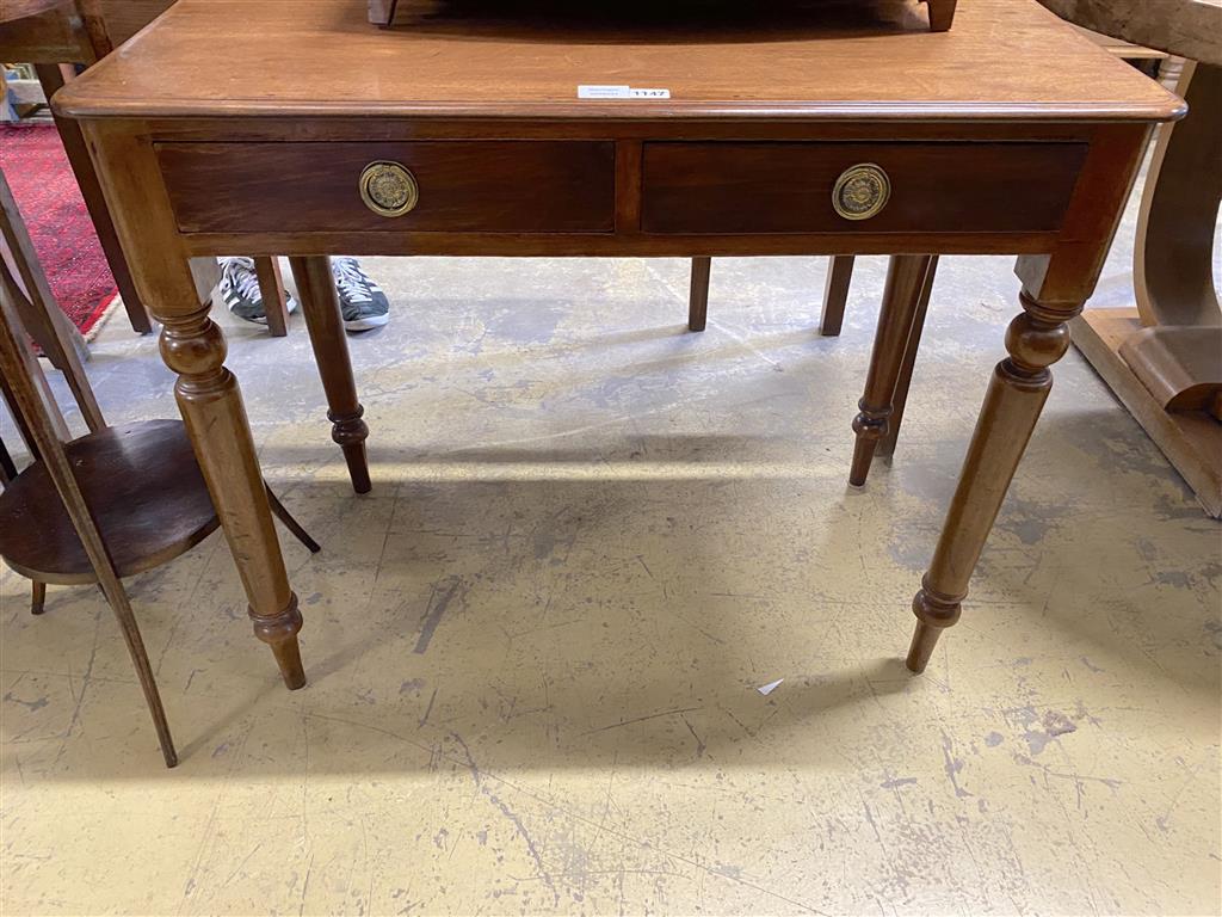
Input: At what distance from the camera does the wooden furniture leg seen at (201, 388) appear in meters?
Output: 1.38
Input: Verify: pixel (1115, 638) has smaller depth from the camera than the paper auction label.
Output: no
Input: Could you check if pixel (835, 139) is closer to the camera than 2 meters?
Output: yes
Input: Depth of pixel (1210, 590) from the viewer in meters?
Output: 1.86
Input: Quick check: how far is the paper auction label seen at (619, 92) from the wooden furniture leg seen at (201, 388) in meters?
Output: 0.55
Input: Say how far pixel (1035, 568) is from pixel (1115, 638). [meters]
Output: 0.16
